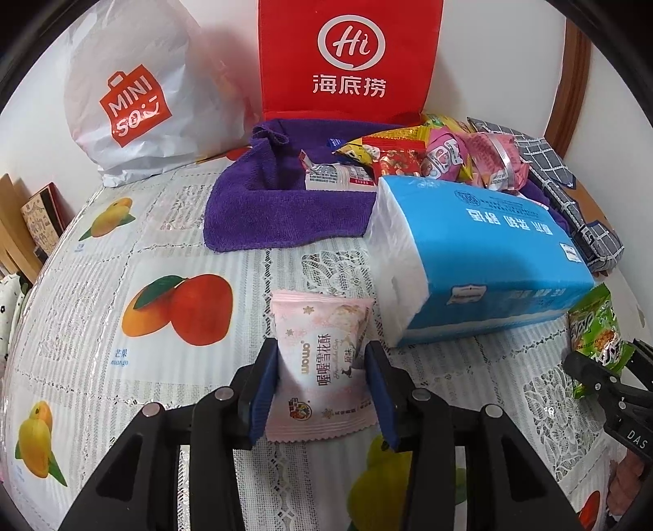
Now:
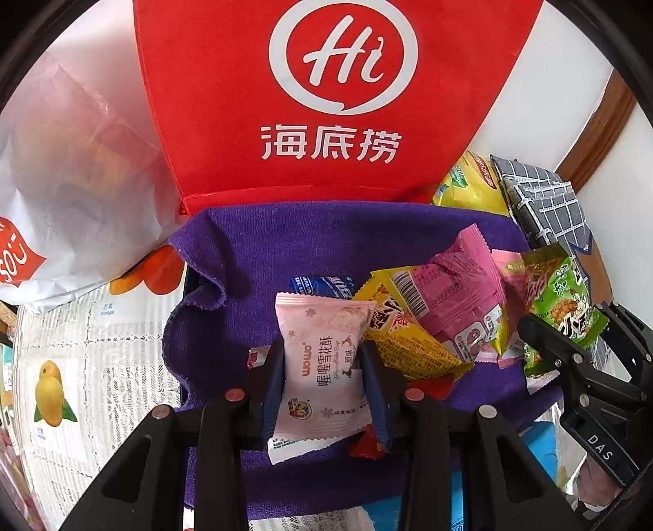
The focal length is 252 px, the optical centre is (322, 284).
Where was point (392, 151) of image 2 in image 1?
[382, 90]
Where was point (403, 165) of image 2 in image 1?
[390, 100]
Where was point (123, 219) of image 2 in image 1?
[226, 115]
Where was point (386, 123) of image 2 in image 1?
[376, 75]
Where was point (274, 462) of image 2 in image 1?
[307, 189]
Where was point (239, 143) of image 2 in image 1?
[302, 83]
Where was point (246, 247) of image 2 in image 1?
[300, 141]
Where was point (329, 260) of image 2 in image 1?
hidden
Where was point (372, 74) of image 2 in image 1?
[365, 51]
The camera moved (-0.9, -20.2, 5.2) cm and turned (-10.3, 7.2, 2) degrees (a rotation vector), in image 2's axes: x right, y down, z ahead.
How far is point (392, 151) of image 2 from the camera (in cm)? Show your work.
In image 1: (382, 90)
Lens distortion: too large to triangulate
Depth by eye ≈ 15.7 cm
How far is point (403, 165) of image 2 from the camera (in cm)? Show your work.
In image 1: (390, 100)
Lens distortion: too large to triangulate
Depth by eye ≈ 16.9 cm
